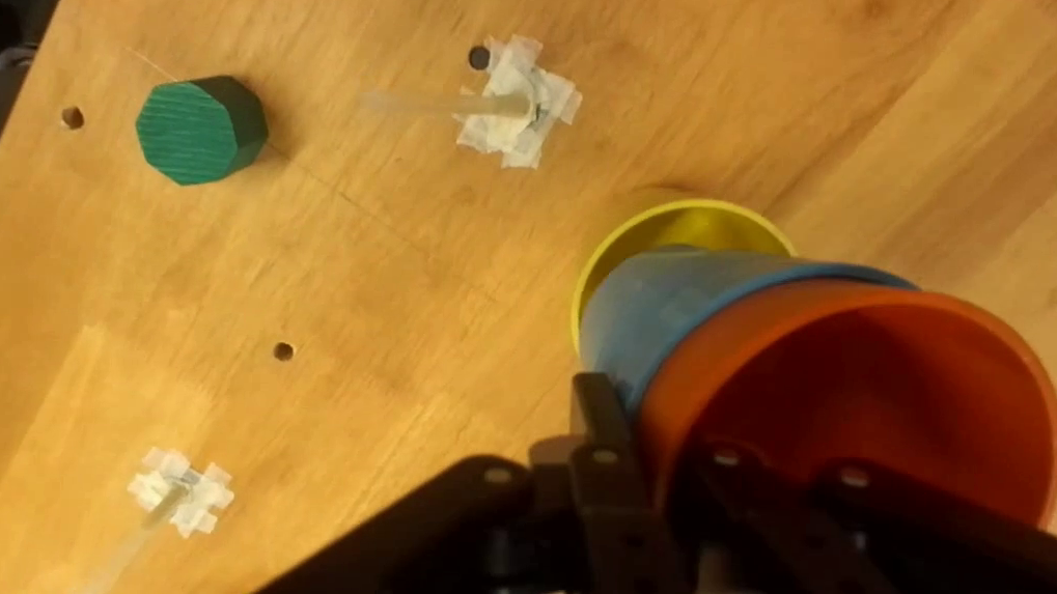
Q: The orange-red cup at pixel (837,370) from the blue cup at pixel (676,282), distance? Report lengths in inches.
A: approximately 2.0 inches
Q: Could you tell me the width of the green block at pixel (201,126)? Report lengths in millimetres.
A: approximately 49 millimetres
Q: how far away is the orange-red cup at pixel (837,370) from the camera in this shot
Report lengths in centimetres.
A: approximately 19.1 centimetres
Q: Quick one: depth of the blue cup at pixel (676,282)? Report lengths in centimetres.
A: approximately 17.8 centimetres
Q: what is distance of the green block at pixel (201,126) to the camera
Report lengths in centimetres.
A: approximately 28.4 centimetres
